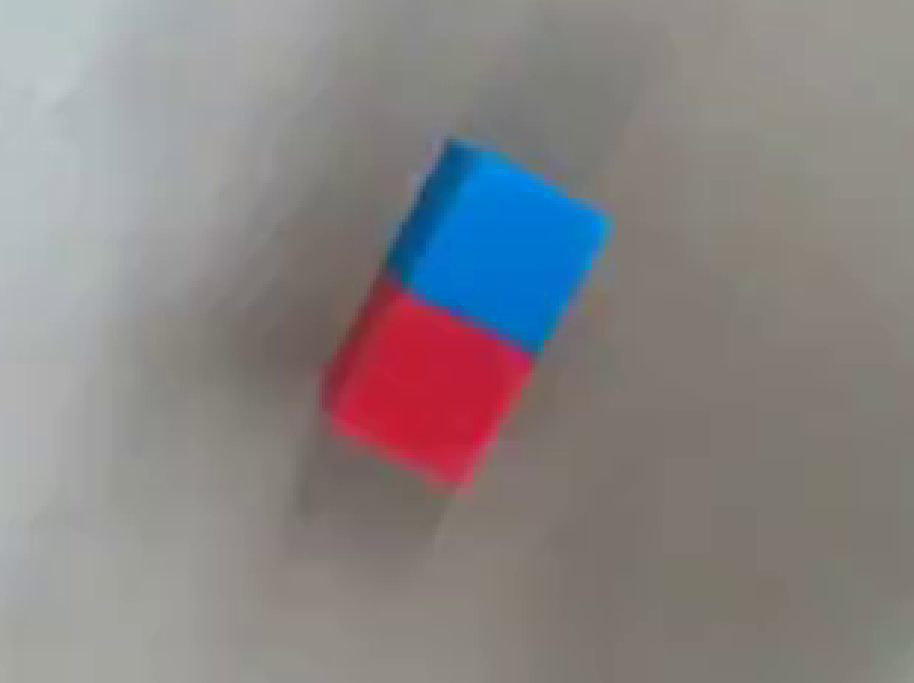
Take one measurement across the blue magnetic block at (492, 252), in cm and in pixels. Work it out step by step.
Physical span ≈ 3.5 cm
Endpoints: (458, 316), (534, 175)
Apparent span = sqrt((534 - 458)^2 + (316 - 175)^2) = 160 px
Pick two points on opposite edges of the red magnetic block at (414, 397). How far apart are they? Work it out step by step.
Physical span ≈ 3.4 cm
Endpoints: (385, 451), (457, 319)
Apparent span = sqrt((457 - 385)^2 + (451 - 319)^2) = 150 px
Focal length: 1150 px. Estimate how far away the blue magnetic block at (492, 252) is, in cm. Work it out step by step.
Distance = focal length * physical span / apparent span = 1150 * 3.5 / 160 = 25.2 cm
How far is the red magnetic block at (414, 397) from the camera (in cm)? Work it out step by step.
Distance = focal length * physical span / apparent span = 1150 * 3.4 / 150 = 26.1 cm
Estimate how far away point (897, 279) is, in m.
0.308
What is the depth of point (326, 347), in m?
0.284
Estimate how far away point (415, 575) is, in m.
0.303
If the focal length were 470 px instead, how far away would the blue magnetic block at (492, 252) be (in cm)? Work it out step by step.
Distance = focal length * physical span / apparent span = 470 * 3.5 / 160 = 10.3 cm
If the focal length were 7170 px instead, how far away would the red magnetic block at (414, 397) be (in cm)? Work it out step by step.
Distance = focal length * physical span / apparent span = 7170 * 3.4 / 150 = 162.5 cm
